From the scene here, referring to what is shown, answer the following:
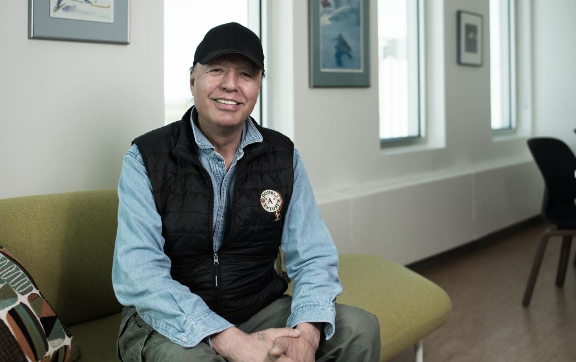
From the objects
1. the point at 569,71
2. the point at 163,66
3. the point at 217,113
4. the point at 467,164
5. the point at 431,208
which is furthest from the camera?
the point at 569,71

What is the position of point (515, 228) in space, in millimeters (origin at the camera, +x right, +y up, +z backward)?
(2041, -426, -5242)

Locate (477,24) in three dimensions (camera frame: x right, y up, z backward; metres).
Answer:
(1.49, 1.23, -4.60)

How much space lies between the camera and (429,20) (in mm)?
4285

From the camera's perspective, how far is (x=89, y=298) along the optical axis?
191 centimetres

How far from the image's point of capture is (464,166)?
4594 mm

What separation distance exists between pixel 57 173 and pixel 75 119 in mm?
213

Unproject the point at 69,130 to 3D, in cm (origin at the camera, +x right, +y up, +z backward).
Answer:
(-82, 19, -218)

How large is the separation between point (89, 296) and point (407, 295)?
3.83 feet

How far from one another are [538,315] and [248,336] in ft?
7.28

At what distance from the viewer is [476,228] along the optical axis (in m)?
4.45

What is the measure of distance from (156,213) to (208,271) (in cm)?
22

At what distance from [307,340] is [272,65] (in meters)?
1.95

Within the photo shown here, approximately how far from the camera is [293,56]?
120 inches

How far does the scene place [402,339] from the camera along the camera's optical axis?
6.66 feet

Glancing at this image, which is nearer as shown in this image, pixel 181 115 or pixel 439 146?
pixel 181 115

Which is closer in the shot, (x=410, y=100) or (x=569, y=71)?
(x=410, y=100)

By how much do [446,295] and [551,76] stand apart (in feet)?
13.3

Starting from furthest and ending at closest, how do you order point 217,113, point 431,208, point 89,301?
1. point 431,208
2. point 89,301
3. point 217,113

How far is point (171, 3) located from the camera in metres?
2.71

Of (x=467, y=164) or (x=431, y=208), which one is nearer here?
(x=431, y=208)

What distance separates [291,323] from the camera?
1572mm

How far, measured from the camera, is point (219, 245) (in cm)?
165
